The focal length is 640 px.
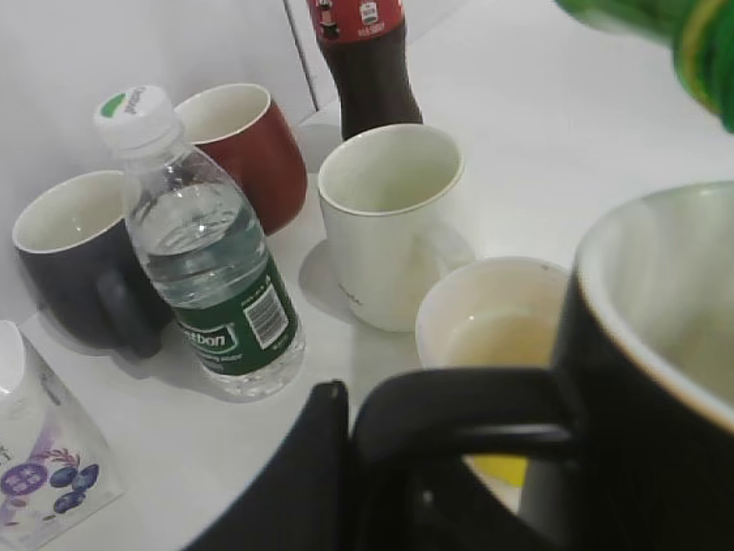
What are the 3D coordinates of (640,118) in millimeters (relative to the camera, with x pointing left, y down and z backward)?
(-196, -113, -467)

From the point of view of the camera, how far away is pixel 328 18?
395 mm

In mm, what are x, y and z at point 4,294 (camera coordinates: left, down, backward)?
(246, 13, -434)

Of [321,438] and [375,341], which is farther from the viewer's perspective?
[375,341]

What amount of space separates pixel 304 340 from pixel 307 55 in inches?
11.40

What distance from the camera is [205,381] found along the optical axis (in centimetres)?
36.9

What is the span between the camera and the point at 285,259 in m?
0.44

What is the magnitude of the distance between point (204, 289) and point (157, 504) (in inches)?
4.43

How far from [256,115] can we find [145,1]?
0.10 m

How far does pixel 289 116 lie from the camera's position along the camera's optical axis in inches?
22.19

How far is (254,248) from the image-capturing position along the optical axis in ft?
0.99

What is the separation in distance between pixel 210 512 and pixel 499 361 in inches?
6.07

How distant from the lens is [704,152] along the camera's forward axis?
0.42 m

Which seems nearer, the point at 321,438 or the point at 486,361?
the point at 321,438

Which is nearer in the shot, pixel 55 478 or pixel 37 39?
pixel 55 478

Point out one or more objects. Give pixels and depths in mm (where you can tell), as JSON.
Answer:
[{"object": "clear water bottle", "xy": [212, 268]}, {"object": "small dark mug", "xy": [76, 261], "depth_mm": 348}, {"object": "cola bottle", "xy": [362, 39], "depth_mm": 402}, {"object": "dark red mug", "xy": [246, 144], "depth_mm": 418}]

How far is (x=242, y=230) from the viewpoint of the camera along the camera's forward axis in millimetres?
292

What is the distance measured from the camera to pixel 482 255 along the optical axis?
38.6 centimetres
